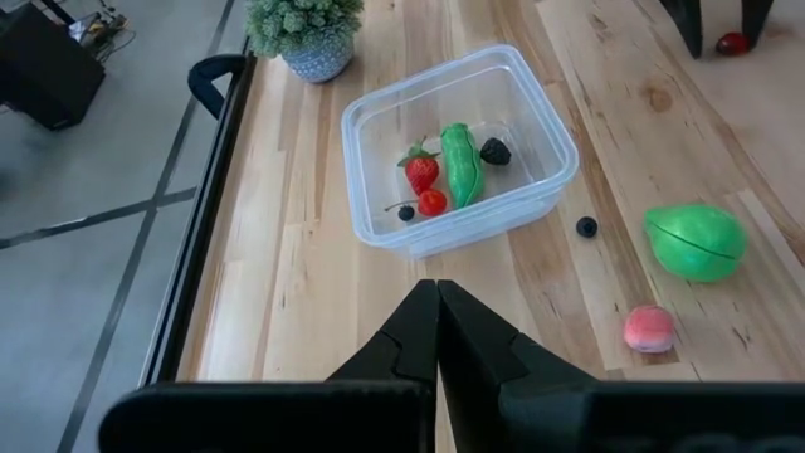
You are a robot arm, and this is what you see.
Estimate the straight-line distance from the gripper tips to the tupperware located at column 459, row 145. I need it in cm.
About 27.3cm.
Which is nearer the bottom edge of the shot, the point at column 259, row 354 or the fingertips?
The point at column 259, row 354.
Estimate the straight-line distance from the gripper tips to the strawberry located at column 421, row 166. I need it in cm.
About 26.9cm.
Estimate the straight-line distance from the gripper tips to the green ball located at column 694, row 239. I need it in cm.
About 21.1cm.
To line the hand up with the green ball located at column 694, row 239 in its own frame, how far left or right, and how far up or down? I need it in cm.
Right: 16.3cm and down: 3.3cm.
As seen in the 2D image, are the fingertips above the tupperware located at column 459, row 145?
No.
